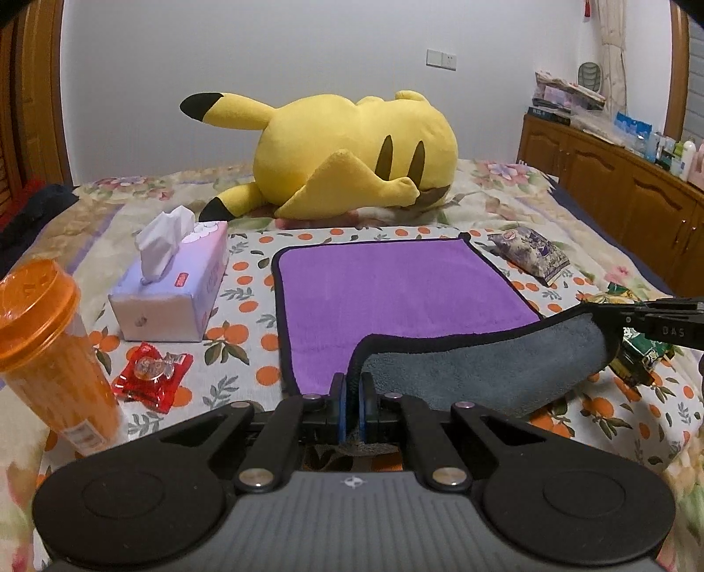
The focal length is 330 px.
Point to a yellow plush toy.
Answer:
(352,154)

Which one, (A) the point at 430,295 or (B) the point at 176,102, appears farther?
(B) the point at 176,102

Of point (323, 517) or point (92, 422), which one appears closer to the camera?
point (323, 517)

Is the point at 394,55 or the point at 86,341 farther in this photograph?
the point at 394,55

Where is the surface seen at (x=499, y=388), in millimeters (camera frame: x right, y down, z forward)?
(94, 55, 195)

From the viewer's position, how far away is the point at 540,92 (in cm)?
137.4

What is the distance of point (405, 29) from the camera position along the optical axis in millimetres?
1155

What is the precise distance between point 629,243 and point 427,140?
1.153 m

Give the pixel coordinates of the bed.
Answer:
[506, 198]

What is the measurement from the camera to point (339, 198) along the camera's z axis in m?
0.486

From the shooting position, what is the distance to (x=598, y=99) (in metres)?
1.151

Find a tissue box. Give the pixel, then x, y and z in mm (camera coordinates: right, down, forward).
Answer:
(176, 291), at (-152, -11, 250)

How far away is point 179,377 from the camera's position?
0.790 ft

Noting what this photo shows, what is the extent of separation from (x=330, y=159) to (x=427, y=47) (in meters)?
1.398

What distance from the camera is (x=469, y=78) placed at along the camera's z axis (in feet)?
4.466

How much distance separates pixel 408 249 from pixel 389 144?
0.214 meters

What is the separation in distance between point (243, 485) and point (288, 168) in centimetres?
50.6

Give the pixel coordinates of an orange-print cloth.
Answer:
(247, 299)

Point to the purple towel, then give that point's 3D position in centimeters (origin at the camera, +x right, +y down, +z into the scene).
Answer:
(396,291), at (4.6, -1.5, 36.4)

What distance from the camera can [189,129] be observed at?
1.251 metres

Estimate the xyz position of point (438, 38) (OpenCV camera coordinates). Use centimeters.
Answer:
(41.6, -133.8, 120.1)

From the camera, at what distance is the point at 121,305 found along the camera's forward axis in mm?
242
